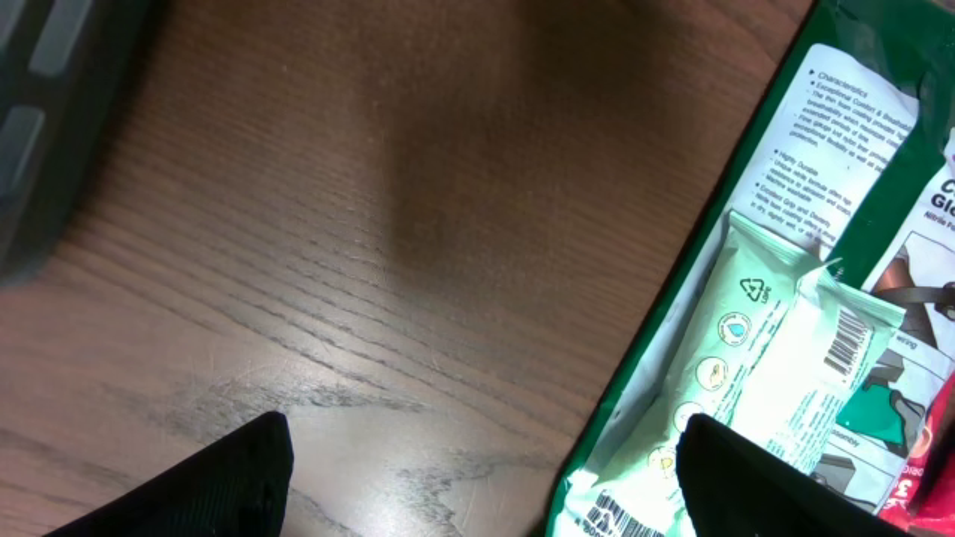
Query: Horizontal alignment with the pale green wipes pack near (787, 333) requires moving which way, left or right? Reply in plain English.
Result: To reach the pale green wipes pack near (787, 333), the hand has to go right.
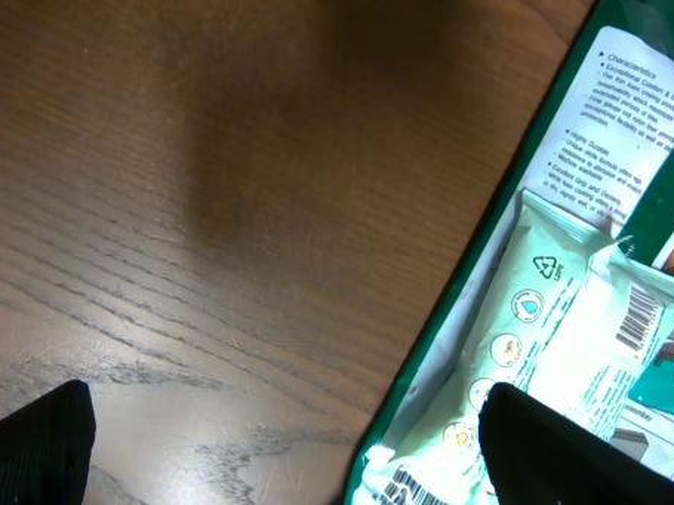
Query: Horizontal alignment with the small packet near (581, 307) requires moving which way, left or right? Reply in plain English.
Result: To reach the small packet near (581, 307), the hand has to go right.
